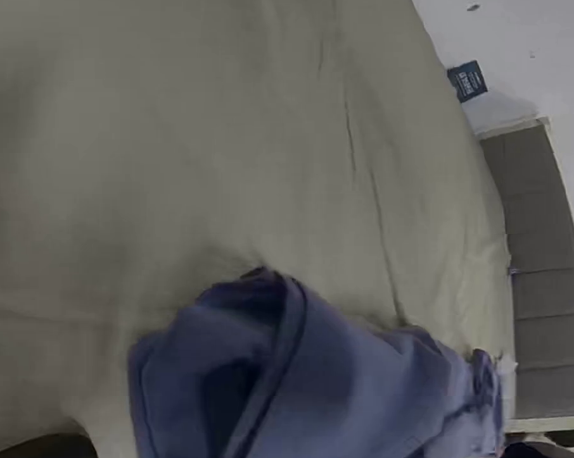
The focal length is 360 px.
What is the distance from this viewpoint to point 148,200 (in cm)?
12.8

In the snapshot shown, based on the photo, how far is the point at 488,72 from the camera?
114.7 centimetres

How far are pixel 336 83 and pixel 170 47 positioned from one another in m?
0.159

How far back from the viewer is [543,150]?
1.169m

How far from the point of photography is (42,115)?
0.323 feet

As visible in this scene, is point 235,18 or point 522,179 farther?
point 522,179

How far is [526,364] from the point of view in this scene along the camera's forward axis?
90.8cm

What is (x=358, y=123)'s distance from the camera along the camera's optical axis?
0.297m

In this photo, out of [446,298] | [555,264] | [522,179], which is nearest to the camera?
[446,298]

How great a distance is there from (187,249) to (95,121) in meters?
0.061

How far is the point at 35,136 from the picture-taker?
0.314 ft

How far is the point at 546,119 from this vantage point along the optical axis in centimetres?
122.3

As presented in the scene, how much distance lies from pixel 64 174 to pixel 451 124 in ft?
2.683

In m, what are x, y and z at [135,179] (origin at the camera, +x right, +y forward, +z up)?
(-0.055, 0.125, 0.019)

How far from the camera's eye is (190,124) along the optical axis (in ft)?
0.496

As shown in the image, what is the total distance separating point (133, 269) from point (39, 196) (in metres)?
0.041

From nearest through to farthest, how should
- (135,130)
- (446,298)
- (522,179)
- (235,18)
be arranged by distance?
(135,130), (235,18), (446,298), (522,179)

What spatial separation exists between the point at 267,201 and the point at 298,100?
0.270ft

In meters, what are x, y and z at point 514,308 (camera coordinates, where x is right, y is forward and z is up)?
(0.745, 1.000, -0.242)

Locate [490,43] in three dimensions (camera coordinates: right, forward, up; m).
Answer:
(0.695, 1.034, 0.678)

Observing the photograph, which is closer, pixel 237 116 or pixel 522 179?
pixel 237 116

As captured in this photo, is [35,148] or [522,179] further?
[522,179]

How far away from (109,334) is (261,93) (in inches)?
5.89
